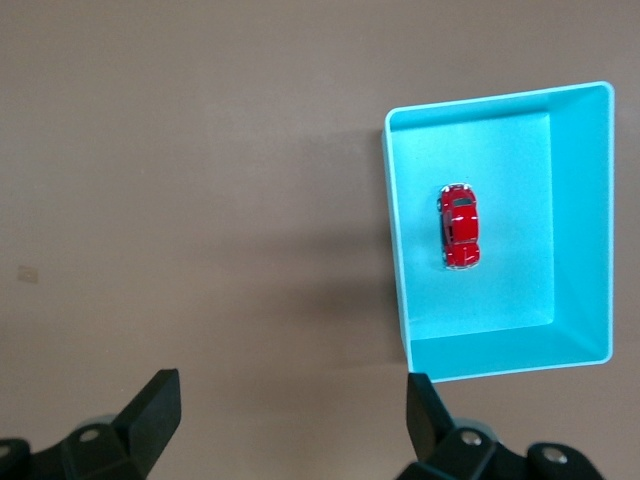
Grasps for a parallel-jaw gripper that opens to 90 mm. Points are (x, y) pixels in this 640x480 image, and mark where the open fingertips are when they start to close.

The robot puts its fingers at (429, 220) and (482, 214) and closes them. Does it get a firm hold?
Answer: Yes

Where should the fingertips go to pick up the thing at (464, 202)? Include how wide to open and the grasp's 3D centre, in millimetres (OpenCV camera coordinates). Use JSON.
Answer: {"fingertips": [[426, 232], [485, 220]], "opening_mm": 80, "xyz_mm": [179, -20, 518]}

